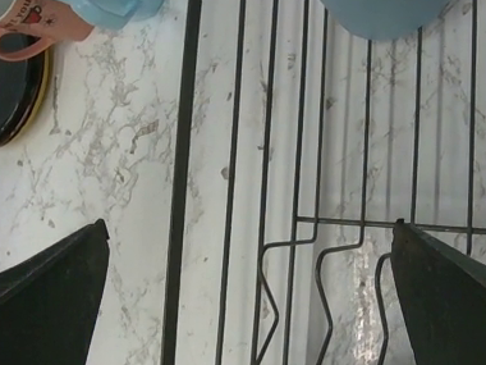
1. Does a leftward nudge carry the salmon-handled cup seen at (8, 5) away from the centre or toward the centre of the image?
away from the centre
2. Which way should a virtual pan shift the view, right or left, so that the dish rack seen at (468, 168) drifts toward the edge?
left
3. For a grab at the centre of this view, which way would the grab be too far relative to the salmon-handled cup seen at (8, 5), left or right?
right
